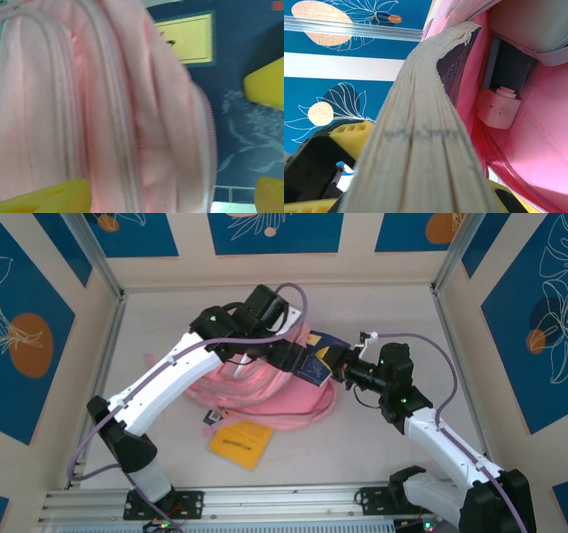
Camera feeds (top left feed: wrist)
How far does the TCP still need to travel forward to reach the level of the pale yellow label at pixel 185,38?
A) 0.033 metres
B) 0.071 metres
B)

